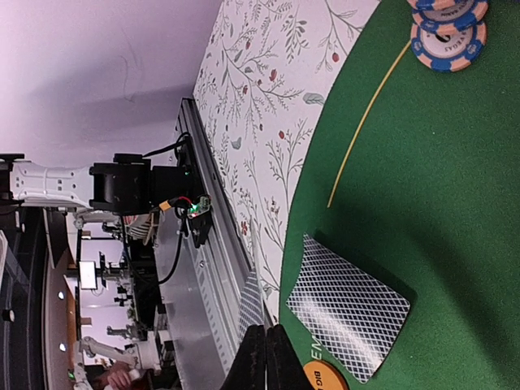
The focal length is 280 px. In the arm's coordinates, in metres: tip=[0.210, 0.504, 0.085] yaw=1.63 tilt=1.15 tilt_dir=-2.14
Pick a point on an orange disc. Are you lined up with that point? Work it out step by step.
Orange disc: pixel (323, 377)
Going straight down, the gripper lands at: (380, 300)
Gap right in the image: about -0.043 m
Gap up in the image: about -0.065 m
Image right, in the arm's axes = (cos(yaw), sin(yaw)) = (cos(1.63), sin(1.63)) = (-0.059, 0.998)
Image up, in the arm's axes = (-sin(yaw), cos(yaw)) = (-0.998, -0.059)
Move = gap right * image right + gap up * image up = -0.043 * (-0.059, 0.998) + (-0.065) * (-0.998, -0.059) = (0.067, -0.039) m
Target = tip + move = (0.210, 0.504) + (0.067, -0.039) = (0.277, 0.465) m
Distance to move = sqrt(0.067^2 + (-0.039)^2) = 0.078 m
Lined up (within 0.02 m)? 0.078 >= 0.02, so no
